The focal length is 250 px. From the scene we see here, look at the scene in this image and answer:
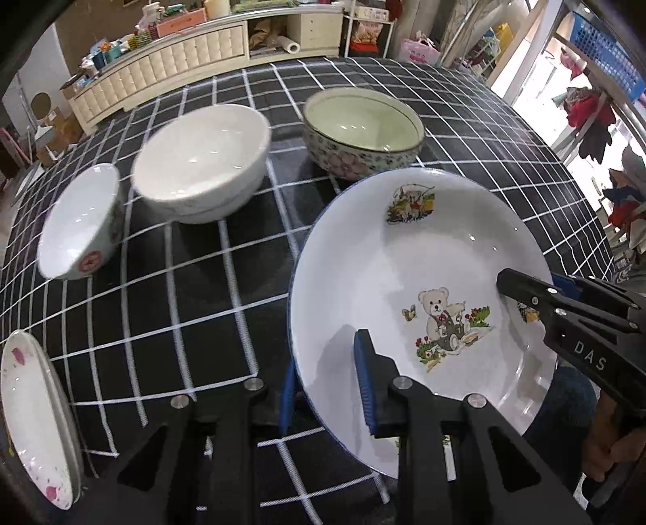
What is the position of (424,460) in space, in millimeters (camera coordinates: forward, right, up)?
(42, 23, -44)

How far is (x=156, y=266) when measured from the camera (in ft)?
0.540

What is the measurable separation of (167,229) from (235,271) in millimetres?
80

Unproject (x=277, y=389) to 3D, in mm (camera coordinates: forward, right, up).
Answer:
(74, -16, -39)

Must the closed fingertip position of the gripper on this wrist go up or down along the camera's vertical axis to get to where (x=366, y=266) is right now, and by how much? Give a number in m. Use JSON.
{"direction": "up", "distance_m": 0.037}

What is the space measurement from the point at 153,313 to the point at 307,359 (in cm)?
13.7

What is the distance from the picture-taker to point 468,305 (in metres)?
0.132

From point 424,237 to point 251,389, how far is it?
12.6cm

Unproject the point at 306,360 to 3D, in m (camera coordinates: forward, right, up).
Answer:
(0.090, -0.008, -0.034)

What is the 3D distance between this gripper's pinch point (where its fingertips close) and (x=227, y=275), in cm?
8.6

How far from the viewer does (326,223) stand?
111 millimetres

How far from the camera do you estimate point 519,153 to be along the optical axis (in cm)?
27.9

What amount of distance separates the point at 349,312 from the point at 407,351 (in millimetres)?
38

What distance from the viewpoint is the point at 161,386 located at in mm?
132

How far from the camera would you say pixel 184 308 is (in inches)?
6.13

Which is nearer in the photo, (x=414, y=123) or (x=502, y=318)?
(x=502, y=318)

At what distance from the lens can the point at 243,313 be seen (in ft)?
0.520

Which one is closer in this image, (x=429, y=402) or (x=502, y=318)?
(x=429, y=402)

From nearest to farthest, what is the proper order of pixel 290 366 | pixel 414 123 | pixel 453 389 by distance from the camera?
pixel 290 366 < pixel 453 389 < pixel 414 123

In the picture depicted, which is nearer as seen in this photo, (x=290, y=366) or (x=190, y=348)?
(x=290, y=366)

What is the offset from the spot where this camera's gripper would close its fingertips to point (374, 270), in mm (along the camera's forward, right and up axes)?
(2, 26, 35)

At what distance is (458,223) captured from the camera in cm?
14.3

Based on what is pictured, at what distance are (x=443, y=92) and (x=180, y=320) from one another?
505mm

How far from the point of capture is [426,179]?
133mm

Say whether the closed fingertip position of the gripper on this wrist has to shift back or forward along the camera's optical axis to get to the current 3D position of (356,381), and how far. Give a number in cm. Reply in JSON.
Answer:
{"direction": "back", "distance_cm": 2.6}

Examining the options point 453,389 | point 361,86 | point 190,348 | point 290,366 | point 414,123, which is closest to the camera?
point 290,366

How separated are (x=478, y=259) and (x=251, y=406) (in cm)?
15.2
